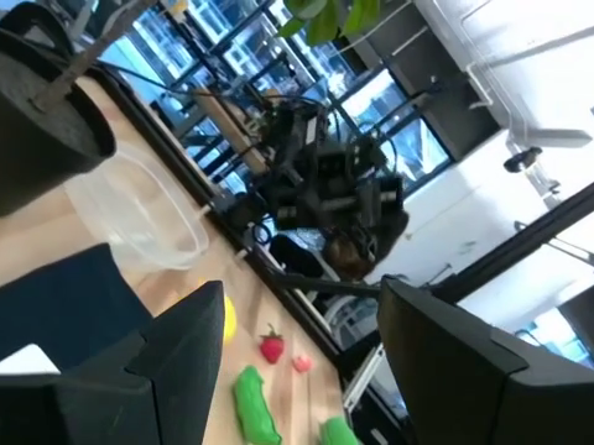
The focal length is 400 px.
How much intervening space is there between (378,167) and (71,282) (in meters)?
0.467

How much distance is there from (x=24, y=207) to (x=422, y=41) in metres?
4.849

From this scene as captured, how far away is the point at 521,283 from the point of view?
423.9 centimetres

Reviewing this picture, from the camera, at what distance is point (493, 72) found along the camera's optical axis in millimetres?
4344

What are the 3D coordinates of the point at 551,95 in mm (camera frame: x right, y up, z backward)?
(2377, 1191, -3975)

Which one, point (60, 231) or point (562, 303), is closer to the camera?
point (60, 231)

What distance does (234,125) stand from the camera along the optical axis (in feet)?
7.324

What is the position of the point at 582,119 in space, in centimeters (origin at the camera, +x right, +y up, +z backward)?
(257.6, 93.7, -386.2)

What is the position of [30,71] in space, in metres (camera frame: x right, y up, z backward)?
(-0.217, 0.124, -0.308)

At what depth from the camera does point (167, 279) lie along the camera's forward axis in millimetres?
462

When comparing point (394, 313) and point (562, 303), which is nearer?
point (394, 313)

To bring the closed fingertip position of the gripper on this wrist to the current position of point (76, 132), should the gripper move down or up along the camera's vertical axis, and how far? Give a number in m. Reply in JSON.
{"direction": "up", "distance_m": 0.093}

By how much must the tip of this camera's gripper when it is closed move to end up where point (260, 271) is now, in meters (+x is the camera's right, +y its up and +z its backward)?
(-0.073, -0.075, -0.673)

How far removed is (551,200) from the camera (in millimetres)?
4480

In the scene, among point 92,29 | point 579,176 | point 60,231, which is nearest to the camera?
point 60,231

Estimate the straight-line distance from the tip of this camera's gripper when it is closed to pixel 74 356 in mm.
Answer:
229

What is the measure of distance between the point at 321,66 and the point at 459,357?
15.014ft

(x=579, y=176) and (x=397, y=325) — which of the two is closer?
(x=397, y=325)

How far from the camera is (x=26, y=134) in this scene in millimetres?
239

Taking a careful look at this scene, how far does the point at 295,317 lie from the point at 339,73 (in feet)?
13.146

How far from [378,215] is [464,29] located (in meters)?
4.517

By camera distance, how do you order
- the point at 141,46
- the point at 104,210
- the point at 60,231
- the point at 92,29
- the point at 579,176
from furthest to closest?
the point at 579,176
the point at 141,46
the point at 92,29
the point at 104,210
the point at 60,231

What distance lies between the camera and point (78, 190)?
1.256 ft

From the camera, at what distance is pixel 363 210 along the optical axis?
0.569 meters

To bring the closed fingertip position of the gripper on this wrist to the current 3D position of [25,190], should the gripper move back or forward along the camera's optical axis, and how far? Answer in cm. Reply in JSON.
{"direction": "forward", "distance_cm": 16.8}

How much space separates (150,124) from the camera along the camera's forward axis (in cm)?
76.6

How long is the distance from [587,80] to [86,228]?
4329mm
